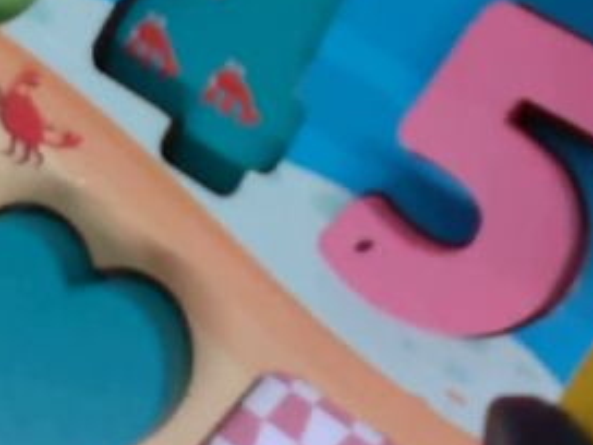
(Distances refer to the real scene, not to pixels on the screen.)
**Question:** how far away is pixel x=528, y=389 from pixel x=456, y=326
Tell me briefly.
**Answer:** Straight line: 1.2 centimetres.

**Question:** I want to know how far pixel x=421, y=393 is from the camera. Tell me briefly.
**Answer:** Close to 16.4 centimetres.

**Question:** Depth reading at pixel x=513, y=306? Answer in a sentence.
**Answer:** It's 15.3 centimetres away.

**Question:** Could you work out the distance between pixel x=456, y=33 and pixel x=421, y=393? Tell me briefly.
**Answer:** Straight line: 4.4 centimetres.

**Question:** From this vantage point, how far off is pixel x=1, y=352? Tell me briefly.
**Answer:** 17.2 centimetres or so.

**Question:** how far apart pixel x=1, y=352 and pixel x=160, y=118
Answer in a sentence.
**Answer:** I'd say 3.7 centimetres.

